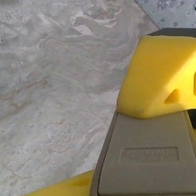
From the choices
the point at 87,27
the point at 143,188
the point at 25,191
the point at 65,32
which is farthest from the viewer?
the point at 87,27

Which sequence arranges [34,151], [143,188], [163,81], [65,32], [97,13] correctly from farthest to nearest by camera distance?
[97,13]
[65,32]
[34,151]
[163,81]
[143,188]

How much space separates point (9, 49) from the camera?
1.072ft

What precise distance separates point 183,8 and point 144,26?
12.9 centimetres

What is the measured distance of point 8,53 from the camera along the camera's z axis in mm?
323

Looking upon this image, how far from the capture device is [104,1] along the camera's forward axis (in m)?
0.52

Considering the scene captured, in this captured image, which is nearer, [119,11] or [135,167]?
[135,167]

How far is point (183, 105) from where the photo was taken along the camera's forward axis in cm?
9.9

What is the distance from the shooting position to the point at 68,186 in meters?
0.08

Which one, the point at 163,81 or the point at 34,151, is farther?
the point at 34,151

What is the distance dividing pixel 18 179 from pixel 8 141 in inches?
1.41

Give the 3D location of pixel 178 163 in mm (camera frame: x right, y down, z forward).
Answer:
(20, 16, 71)

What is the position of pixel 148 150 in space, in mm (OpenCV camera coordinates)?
(14, 14, 77)

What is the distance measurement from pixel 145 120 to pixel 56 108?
244 millimetres

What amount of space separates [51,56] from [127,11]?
10.45 inches

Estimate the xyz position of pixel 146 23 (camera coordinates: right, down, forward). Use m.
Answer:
(0.103, -0.159, 0.595)

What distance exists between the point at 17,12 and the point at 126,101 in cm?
29.9

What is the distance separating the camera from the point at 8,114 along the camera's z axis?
0.29m

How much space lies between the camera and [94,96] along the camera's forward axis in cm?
38.1

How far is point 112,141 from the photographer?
0.08 m

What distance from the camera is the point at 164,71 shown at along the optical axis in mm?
98

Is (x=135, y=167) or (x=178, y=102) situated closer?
(x=135, y=167)

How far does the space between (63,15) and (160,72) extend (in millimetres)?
346
